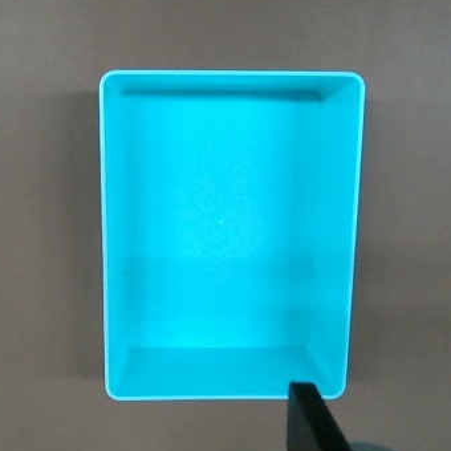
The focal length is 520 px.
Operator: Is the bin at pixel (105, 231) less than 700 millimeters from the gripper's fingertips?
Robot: Yes
